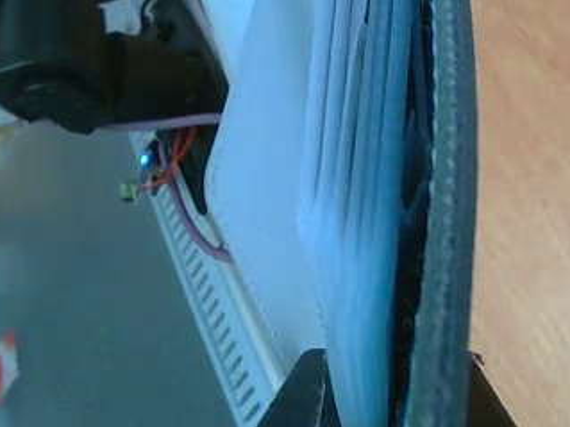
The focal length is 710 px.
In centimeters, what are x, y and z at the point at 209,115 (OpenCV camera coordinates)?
(-5.1, -6.8, 48.9)

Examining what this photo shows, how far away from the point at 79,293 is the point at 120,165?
0.123 m

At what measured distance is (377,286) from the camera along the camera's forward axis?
6.8 centimetres

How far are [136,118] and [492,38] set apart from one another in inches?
10.15

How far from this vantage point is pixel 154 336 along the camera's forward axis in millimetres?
544

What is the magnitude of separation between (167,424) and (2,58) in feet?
0.878

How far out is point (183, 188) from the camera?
20.15 inches

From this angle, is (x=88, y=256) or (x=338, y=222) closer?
(x=338, y=222)

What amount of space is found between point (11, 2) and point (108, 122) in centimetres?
9.3

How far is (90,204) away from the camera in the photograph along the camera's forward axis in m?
0.654

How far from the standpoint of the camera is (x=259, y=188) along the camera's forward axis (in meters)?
0.135

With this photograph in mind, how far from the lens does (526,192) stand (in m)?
0.303

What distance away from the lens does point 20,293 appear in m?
0.764

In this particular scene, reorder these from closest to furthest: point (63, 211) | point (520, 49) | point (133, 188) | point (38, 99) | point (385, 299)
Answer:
point (385, 299) → point (520, 49) → point (38, 99) → point (133, 188) → point (63, 211)

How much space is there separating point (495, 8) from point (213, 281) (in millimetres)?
264

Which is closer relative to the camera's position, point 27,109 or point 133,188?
point 27,109

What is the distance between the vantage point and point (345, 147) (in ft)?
0.232

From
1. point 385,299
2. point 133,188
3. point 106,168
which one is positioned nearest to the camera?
point 385,299

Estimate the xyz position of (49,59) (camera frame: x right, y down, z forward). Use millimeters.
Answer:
(-134, -88, 415)

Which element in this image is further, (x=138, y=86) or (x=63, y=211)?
(x=63, y=211)

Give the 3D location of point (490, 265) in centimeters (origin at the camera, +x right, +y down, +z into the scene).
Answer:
(9.3, 2.4, 31.6)

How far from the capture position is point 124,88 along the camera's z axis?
0.467m

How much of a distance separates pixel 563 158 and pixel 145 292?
0.360 metres
